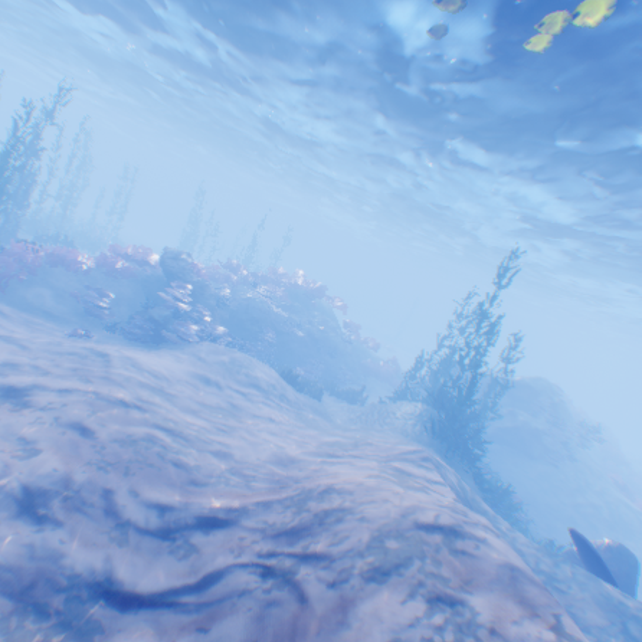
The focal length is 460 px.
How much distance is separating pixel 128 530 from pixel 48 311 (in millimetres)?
12117

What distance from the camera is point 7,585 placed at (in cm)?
509

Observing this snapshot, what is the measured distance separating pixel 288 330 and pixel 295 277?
6.55m

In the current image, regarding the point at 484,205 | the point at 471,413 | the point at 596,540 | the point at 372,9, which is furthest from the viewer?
the point at 484,205

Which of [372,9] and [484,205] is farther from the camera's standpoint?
[484,205]

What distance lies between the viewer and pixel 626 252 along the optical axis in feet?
86.3

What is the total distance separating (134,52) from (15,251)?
15996 millimetres

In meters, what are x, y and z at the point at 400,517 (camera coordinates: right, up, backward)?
(0.99, -2.55, -6.38)

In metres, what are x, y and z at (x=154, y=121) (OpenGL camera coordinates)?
(-17.92, 21.40, -46.28)

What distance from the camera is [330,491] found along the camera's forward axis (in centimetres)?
757

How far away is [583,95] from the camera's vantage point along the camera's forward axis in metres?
13.2

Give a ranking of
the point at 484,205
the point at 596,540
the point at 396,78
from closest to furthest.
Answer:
the point at 596,540
the point at 396,78
the point at 484,205

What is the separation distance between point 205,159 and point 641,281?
49575 mm

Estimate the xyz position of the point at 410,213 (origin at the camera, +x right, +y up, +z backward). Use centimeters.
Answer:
(734, 922, -3958)

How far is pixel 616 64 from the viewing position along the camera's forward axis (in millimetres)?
11440

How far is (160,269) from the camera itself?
21.8 m

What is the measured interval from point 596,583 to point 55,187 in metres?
84.4

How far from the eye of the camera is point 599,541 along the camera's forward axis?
1356 cm

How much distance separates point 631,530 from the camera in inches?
897

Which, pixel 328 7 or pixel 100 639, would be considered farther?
pixel 328 7

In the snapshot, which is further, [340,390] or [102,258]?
[340,390]

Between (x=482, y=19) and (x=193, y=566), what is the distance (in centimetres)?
1325

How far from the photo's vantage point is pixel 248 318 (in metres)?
22.5
